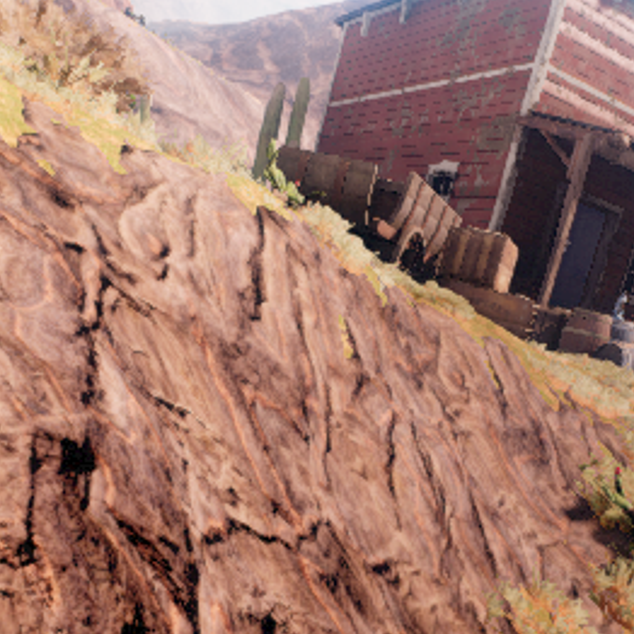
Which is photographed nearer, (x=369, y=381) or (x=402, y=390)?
(x=369, y=381)

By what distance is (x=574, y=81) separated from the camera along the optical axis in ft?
48.2

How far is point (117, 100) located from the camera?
15.7 ft

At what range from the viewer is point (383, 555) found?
3.81 meters

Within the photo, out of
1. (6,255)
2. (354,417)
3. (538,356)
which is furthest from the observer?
(538,356)

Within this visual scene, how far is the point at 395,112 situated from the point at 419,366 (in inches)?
526

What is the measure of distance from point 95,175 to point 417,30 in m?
15.7

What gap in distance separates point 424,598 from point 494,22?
14.1 metres

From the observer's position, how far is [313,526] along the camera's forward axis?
3.35 m

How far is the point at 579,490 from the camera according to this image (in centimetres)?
596

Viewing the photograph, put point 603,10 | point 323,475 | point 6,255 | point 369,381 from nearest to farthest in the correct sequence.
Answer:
point 6,255 → point 323,475 → point 369,381 → point 603,10

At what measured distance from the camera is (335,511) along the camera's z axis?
3641 millimetres

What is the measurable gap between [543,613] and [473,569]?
0.56 m

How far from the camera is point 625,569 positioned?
5.15 m

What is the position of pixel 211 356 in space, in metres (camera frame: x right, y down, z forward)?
(-0.47, 0.20, 3.50)

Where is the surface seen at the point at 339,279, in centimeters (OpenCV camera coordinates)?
(16, -22, 536)

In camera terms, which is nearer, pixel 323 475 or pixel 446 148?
pixel 323 475

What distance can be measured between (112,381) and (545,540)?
12.5 ft

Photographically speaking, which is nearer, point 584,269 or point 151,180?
point 151,180

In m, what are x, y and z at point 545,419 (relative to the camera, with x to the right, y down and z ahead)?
(2.00, 0.93, 6.66)

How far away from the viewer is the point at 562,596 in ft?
14.9

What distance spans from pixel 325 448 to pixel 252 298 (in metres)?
0.88

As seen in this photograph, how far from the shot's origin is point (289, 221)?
5.17 meters
